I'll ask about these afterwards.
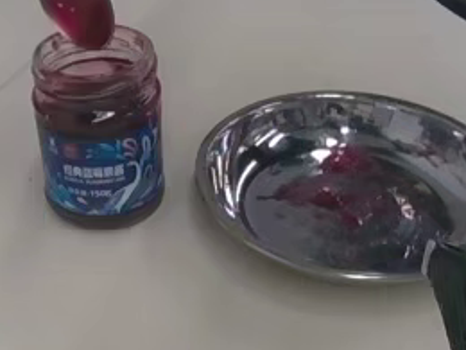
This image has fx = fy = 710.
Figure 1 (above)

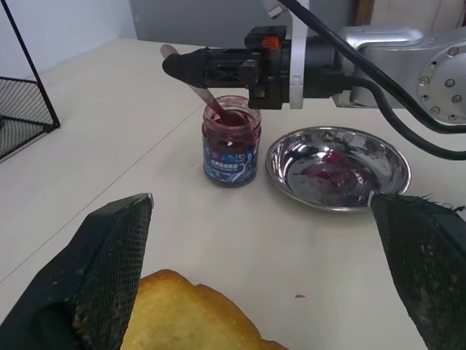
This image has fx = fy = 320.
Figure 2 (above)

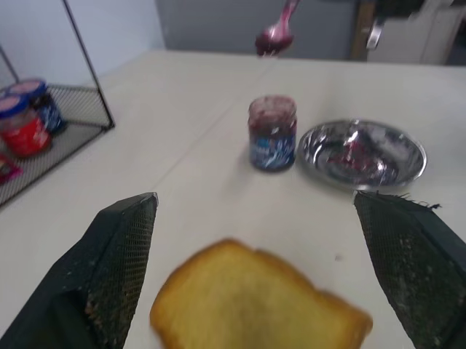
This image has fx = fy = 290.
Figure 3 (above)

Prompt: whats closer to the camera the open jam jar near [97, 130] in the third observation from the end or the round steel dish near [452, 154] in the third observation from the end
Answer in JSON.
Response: {"result": "open jam jar"}

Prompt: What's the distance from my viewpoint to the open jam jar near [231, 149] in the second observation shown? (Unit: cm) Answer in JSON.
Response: {"result_cm": 29.4}

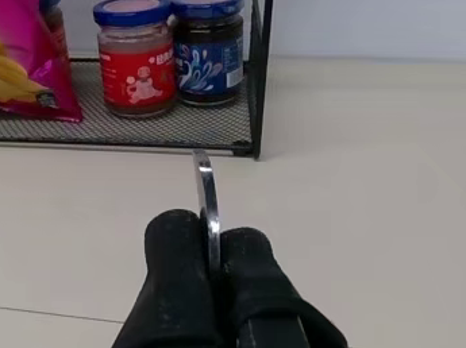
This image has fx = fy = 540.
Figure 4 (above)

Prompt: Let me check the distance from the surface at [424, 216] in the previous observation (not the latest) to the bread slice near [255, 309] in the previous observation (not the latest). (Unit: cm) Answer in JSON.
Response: {"result_cm": 16.2}

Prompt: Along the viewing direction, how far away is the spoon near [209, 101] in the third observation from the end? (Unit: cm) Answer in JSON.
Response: {"result_cm": 28.8}

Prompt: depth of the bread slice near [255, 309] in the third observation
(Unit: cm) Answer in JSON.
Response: {"result_cm": 20.4}

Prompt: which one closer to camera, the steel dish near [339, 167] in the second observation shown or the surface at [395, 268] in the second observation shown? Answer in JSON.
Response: {"result": "surface at [395, 268] in the second observation shown"}

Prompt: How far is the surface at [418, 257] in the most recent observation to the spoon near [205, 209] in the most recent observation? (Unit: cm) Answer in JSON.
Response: {"result_cm": 21.7}

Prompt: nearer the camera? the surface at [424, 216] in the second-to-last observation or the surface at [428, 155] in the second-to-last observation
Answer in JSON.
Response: {"result": "surface at [424, 216] in the second-to-last observation"}

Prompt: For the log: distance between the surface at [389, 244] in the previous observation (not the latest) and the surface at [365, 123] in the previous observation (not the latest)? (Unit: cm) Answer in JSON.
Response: {"result_cm": 32.7}

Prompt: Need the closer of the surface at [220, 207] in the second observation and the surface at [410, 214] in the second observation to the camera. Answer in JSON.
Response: {"result": "surface at [410, 214] in the second observation"}

